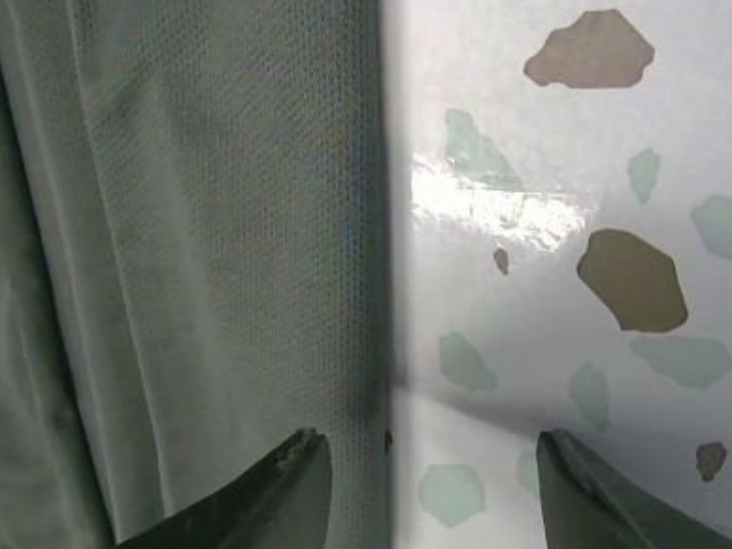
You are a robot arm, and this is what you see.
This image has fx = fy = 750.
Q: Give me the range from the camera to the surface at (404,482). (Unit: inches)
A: 6.9 inches
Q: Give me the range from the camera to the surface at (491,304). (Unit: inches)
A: 5.7 inches
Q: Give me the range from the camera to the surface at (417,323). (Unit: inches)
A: 6.2 inches
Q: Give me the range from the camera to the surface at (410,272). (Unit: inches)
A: 6.1 inches
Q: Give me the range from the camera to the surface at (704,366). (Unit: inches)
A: 4.8 inches
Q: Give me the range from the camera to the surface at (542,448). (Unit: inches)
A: 5.6 inches
